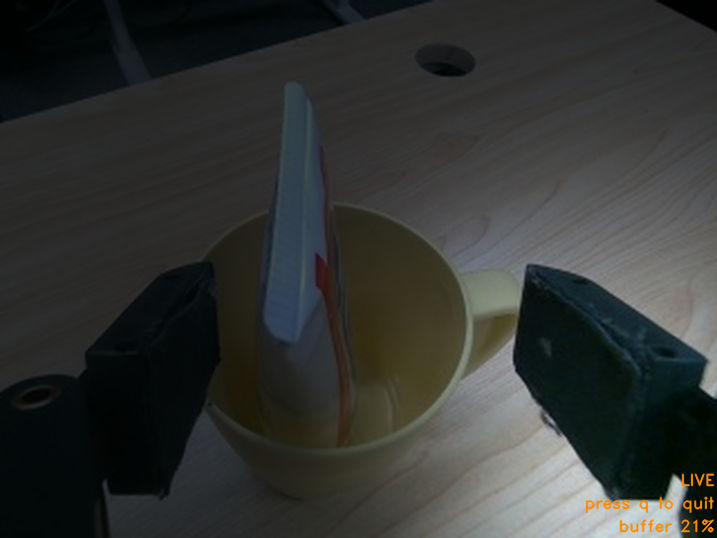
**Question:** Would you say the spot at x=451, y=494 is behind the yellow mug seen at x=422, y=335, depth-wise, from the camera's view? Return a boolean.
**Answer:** True

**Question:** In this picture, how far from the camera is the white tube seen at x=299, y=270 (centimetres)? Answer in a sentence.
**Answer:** The image puts the white tube seen at x=299, y=270 at a depth of 8.1 centimetres.

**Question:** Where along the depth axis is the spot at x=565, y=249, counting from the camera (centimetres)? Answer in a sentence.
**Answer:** In camera coordinates, the spot at x=565, y=249 has a depth of 30.1 centimetres.

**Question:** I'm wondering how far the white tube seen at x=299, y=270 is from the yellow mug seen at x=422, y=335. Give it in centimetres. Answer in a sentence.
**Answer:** The distance from the yellow mug seen at x=422, y=335 to the white tube seen at x=299, y=270 is 10.8 centimetres.

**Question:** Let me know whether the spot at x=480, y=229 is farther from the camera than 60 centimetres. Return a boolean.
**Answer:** False

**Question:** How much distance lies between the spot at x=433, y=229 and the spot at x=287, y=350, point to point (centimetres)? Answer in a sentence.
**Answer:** As the crow flies, the spot at x=433, y=229 to the spot at x=287, y=350 is 23.1 centimetres.

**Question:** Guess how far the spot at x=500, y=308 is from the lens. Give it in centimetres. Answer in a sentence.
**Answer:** The distance between the lens and the spot at x=500, y=308 is 16.3 centimetres.

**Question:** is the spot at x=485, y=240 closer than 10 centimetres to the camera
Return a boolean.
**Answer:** False

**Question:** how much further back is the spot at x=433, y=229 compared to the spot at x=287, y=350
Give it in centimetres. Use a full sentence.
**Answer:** The distance from the camera to the spot at x=433, y=229 minus the distance to the spot at x=287, y=350 comes out to 22.1 centimetres.

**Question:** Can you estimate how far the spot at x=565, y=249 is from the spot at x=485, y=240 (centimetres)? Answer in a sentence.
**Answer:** The straight-line distance between the spot at x=485, y=240 and the spot at x=565, y=249 is 4.8 centimetres.

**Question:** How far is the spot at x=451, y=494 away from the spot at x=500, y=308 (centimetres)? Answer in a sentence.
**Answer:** The estimated distance from the spot at x=500, y=308 to the spot at x=451, y=494 is 9.8 centimetres.

